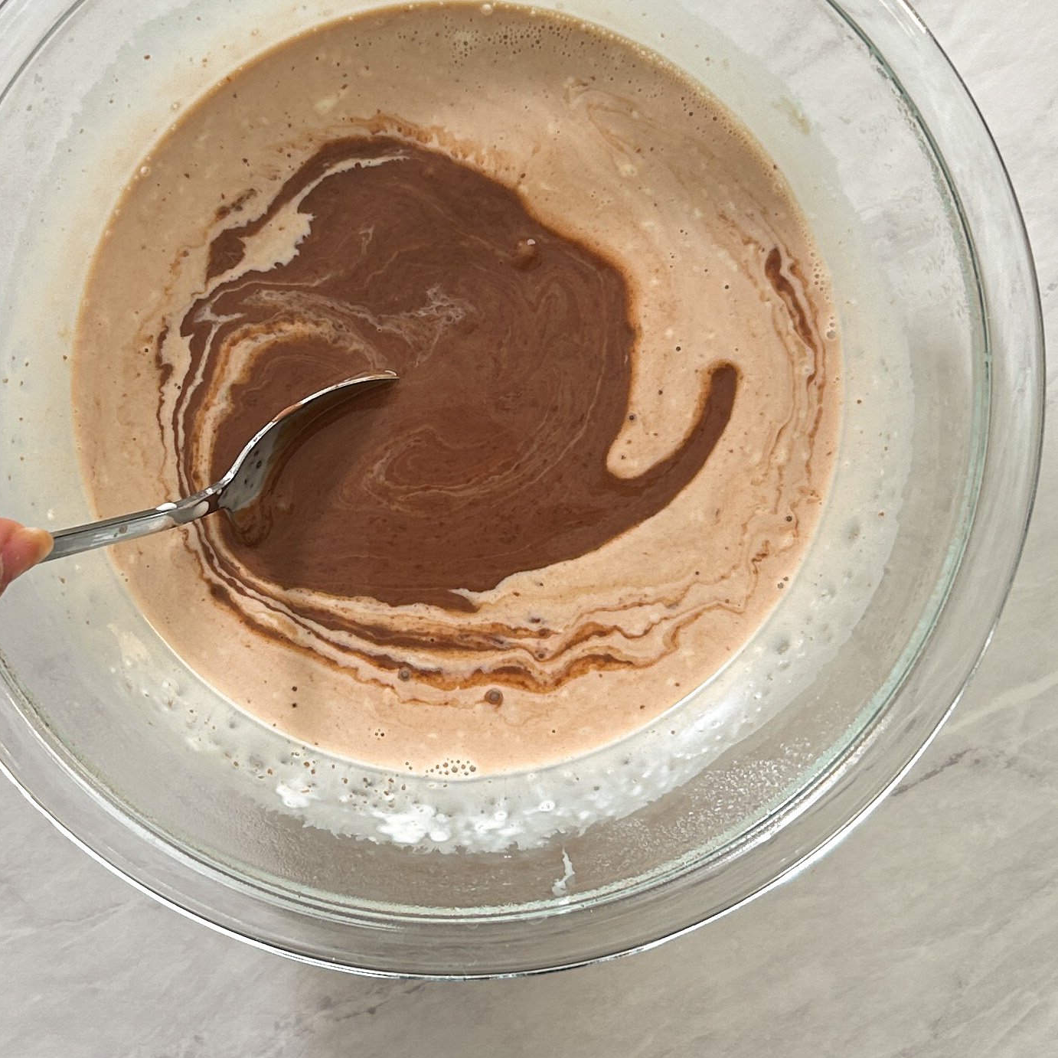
distance camera the chocolate cream mixture
(in centimetres)
34.2 cm
Measure the width of the chocolate cream mixture from the image. (in centimetres)
15.5 cm
